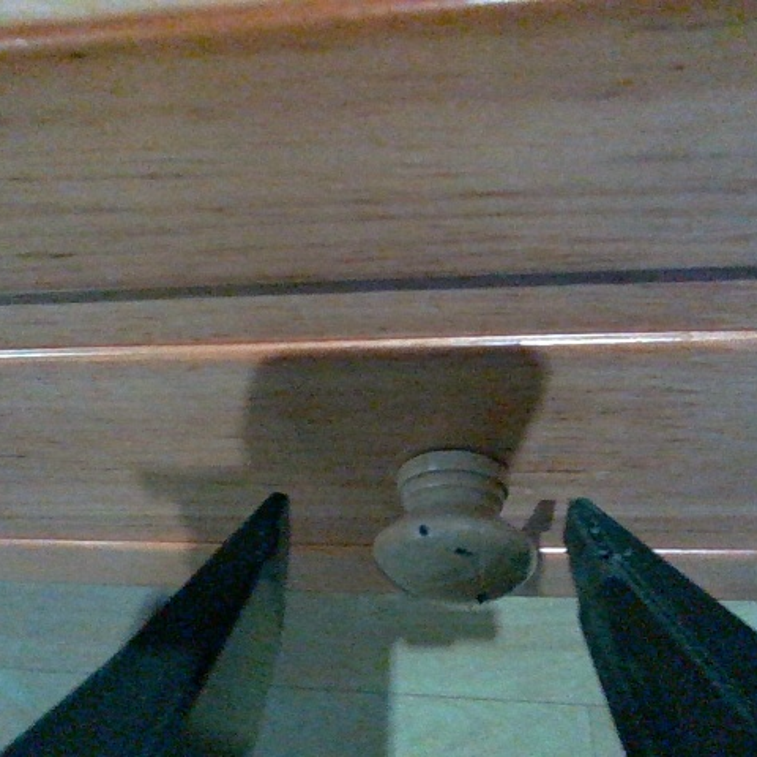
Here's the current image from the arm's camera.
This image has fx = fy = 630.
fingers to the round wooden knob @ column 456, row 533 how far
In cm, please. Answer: 1.2 cm
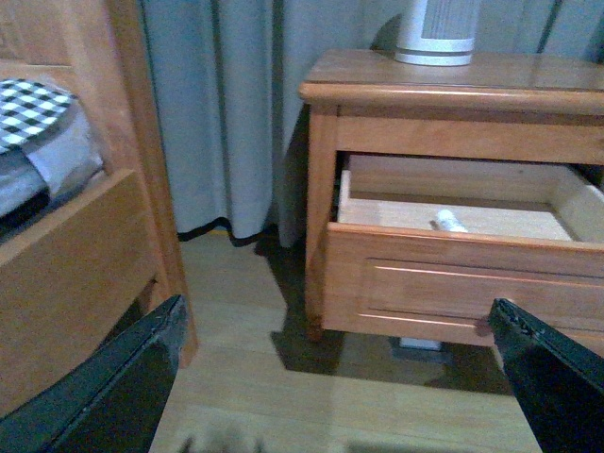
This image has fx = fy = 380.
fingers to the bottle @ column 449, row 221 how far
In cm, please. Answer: 44.6 cm
